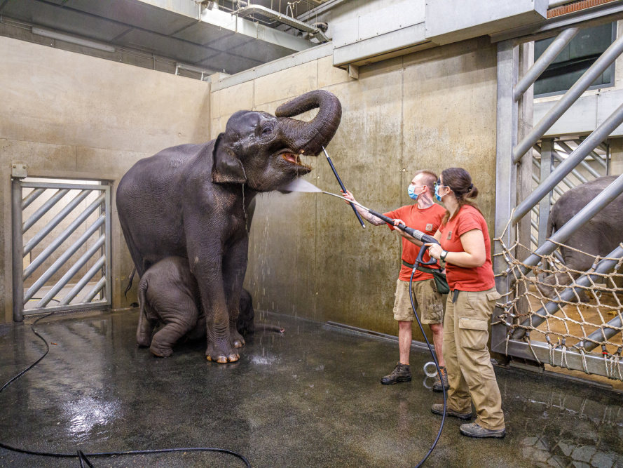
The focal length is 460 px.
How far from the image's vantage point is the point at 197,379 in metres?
3.69

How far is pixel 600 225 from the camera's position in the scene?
5.97 m

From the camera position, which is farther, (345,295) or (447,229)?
(345,295)

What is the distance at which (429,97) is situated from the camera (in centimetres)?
464

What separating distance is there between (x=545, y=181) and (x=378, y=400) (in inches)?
89.2

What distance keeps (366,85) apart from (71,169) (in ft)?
12.8

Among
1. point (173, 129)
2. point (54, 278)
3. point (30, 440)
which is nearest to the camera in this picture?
point (30, 440)

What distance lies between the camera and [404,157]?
4.84m

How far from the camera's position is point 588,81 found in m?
3.65

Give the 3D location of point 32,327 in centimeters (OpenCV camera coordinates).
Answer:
(-324, 108, 525)

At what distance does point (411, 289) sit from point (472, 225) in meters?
1.08

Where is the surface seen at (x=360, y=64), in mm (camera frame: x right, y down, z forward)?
(543, -1884, 5117)

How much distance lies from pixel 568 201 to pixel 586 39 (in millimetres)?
4171

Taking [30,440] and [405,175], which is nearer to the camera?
[30,440]

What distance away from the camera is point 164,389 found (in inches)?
136

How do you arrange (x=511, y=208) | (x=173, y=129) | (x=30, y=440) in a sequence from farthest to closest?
(x=173, y=129) → (x=511, y=208) → (x=30, y=440)

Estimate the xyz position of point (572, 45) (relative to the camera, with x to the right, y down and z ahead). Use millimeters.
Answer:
(4851, -3488, 8658)

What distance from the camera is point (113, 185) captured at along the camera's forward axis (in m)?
6.27

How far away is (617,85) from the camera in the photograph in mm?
7844

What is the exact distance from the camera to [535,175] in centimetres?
927

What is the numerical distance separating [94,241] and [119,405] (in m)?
7.25

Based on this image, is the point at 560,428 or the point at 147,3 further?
the point at 147,3

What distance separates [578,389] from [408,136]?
2729 millimetres
